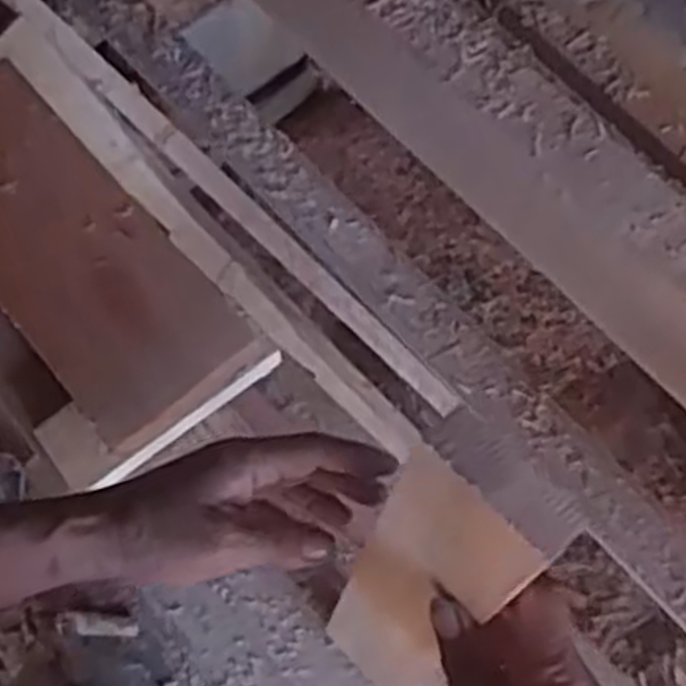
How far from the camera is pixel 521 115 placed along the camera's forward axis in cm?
85.3

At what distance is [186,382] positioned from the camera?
2.411 feet

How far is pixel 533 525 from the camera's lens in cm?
40.2

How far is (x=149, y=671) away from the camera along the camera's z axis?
4.358 ft

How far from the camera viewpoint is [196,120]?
0.997 meters

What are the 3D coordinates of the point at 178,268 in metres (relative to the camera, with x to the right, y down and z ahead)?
(-0.121, -0.054, 0.762)

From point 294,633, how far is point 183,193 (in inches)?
21.70

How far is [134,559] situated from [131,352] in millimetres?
272

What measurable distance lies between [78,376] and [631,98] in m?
0.551

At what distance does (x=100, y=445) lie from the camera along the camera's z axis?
0.732m

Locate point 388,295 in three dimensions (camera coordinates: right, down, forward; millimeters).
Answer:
(38, -40, 915)

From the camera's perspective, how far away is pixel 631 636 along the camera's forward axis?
1251 millimetres

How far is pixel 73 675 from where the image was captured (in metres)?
1.326

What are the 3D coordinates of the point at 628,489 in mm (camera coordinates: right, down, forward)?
(226, 118, 851)

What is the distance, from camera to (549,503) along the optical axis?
1.325 feet

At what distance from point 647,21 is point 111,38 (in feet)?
1.721

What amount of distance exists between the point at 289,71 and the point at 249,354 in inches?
34.32

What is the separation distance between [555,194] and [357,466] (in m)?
0.360
